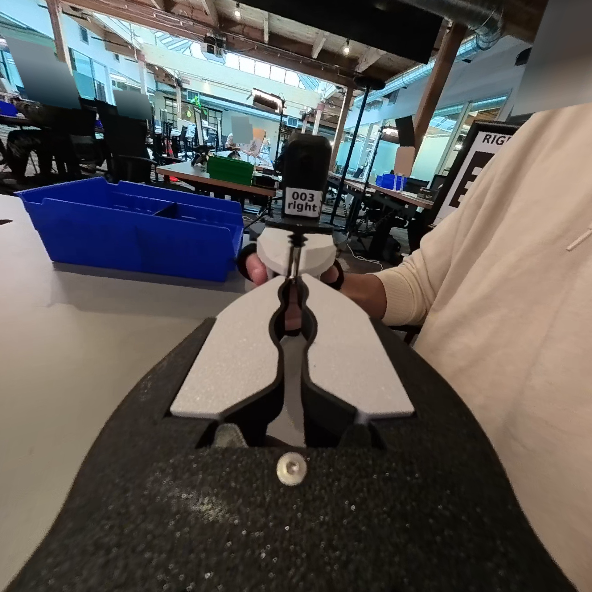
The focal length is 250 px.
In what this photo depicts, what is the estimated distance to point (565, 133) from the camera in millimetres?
264

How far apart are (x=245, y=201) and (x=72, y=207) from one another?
3324 mm

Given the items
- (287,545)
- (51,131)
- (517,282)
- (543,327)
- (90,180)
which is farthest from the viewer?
(51,131)

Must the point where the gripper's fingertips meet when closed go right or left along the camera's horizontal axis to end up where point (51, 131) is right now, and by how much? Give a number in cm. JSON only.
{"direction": "left", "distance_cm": 260.8}

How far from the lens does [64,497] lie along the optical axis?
0.161 m

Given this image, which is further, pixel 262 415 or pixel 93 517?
pixel 262 415

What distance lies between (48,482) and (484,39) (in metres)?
4.976

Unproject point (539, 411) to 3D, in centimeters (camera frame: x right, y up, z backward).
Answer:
(21.0, -10.0, -21.4)

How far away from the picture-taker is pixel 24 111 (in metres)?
2.487

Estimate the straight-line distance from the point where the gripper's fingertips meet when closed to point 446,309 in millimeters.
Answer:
296

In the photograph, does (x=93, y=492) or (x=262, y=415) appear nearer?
(x=93, y=492)

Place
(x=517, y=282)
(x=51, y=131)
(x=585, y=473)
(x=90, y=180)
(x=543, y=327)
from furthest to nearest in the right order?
1. (x=51, y=131)
2. (x=90, y=180)
3. (x=517, y=282)
4. (x=543, y=327)
5. (x=585, y=473)

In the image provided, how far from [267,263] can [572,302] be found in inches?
10.58

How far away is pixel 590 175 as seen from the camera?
233 millimetres

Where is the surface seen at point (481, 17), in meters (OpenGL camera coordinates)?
(2.064, 3.099, -2.760)

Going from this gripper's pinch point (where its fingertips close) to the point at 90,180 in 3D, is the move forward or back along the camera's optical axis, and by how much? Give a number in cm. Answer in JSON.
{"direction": "forward", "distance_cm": 32.7}

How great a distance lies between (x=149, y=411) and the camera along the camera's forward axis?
6.3 centimetres

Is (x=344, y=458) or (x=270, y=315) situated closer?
(x=344, y=458)

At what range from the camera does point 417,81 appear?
4872 mm

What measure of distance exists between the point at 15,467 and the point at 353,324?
0.818 feet

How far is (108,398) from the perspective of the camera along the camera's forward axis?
222 mm

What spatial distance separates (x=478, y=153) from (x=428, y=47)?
159.37 inches

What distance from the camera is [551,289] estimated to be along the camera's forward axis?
0.784 ft

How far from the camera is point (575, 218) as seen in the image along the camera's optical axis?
0.233m

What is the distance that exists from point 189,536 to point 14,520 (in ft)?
0.682

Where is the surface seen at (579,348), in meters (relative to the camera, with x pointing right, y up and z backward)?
(0.232, -0.043, -0.204)

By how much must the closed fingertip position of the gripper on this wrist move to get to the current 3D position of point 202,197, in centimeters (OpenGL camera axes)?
(-20.5, 20.7, -40.2)
